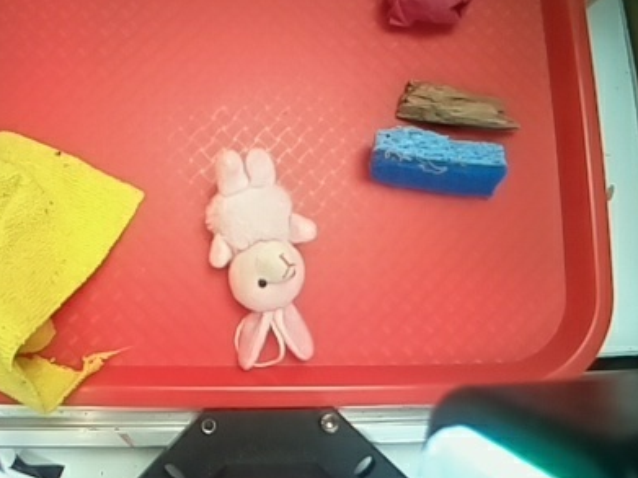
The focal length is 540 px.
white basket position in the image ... can't see any white basket
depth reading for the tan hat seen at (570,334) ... not in this picture
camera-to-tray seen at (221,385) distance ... 26.2 cm
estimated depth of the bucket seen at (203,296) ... not in frame
